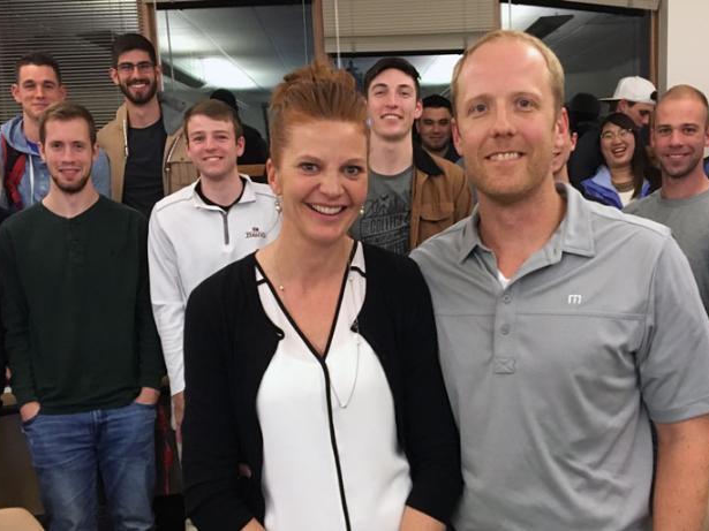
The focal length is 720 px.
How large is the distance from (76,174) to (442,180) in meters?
1.31

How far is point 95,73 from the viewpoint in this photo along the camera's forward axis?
4.99 meters

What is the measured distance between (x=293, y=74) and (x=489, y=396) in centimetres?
74

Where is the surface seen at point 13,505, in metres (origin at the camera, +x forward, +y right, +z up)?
(3.14, -1.43, -1.01)

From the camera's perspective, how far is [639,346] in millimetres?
1311

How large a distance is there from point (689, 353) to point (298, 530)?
0.81 m

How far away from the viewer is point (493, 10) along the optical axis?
491 cm

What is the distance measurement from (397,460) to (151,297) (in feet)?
5.00

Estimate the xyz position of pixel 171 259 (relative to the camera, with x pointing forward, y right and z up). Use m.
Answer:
(2.63, -0.65, 0.02)

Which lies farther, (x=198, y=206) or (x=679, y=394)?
(x=198, y=206)

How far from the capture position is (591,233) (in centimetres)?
136

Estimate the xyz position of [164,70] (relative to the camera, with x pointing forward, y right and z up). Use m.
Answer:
(4.97, -1.28, 1.31)

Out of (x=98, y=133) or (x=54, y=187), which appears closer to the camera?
(x=54, y=187)

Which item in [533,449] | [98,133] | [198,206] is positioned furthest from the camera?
[98,133]

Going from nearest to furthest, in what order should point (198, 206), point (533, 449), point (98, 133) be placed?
point (533, 449) → point (198, 206) → point (98, 133)

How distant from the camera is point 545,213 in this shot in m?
1.40

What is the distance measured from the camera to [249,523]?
4.61 feet

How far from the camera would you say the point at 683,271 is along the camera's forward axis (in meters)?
1.32

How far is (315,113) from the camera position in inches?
55.0

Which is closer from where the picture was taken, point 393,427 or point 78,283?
point 393,427

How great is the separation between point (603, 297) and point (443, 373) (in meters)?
0.34

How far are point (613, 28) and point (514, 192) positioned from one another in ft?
14.9

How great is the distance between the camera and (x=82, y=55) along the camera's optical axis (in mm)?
4986
